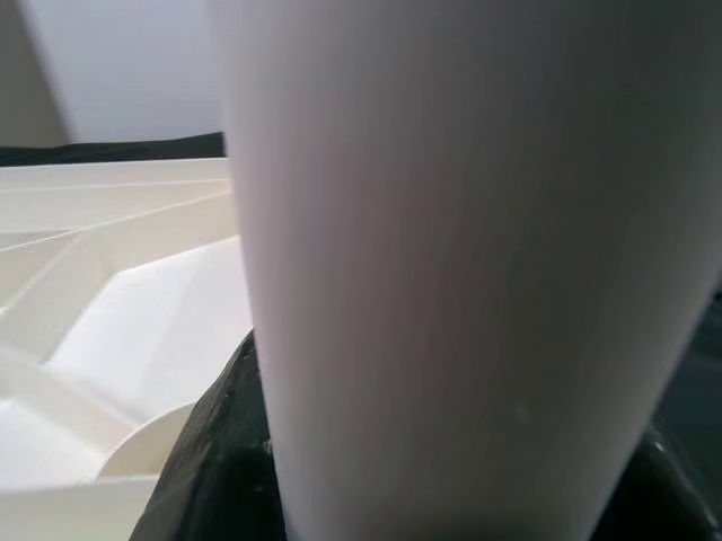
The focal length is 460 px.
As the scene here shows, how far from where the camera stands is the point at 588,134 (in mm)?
42

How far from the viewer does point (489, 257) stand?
0.046 meters

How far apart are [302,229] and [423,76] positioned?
0.021 m

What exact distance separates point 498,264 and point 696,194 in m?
0.022

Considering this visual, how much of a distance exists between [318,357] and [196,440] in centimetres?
2.2

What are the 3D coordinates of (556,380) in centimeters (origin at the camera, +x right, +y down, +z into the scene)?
(2.3, 1.3, 5.2)

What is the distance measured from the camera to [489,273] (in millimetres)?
47

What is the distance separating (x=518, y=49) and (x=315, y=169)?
2.3 cm

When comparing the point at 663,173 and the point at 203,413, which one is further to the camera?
the point at 203,413

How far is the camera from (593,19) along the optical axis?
40 millimetres

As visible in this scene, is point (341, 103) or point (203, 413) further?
point (203, 413)

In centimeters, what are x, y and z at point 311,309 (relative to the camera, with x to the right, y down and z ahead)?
(-0.6, 0.5, 5.5)

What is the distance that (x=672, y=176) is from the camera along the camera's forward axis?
45 mm

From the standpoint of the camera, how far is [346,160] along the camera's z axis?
47 mm

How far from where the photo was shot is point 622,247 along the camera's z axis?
4.6 cm

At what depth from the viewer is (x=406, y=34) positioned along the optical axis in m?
0.042

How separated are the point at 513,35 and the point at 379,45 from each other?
12mm

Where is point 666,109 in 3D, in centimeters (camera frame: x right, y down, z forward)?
(2.8, -1.5, 4.2)

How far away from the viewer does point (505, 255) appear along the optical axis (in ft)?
0.151
